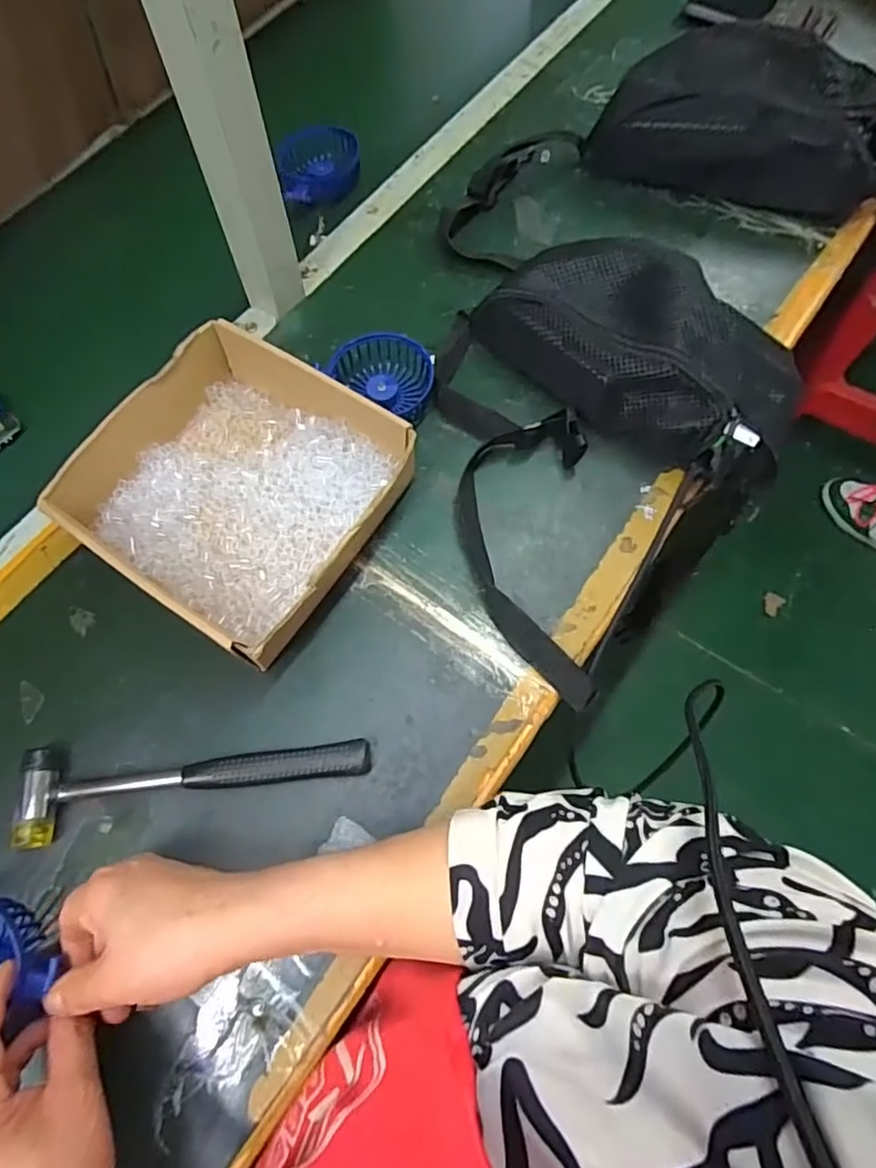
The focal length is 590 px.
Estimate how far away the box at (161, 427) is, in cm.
46.1
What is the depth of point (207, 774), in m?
0.393
